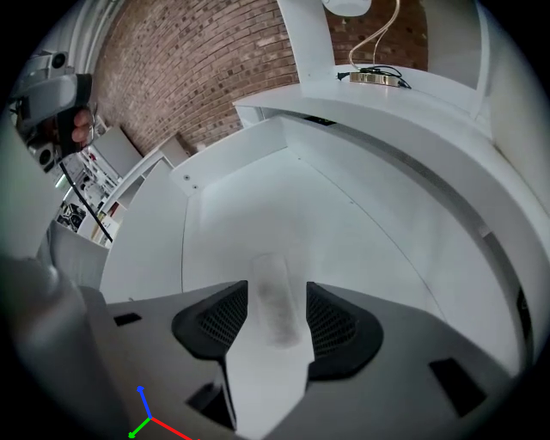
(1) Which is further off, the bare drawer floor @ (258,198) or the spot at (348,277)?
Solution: bare drawer floor @ (258,198)
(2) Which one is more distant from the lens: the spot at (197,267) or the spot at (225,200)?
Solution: spot at (225,200)
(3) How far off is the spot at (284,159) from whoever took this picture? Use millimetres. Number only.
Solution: 271
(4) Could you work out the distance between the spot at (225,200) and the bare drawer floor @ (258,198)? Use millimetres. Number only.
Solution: 71
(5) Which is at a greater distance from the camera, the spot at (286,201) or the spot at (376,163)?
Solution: spot at (286,201)
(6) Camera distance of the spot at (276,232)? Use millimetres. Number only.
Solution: 172
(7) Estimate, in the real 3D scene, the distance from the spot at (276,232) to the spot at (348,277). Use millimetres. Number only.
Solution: 100
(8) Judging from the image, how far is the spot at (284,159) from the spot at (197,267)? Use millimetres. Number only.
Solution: 265
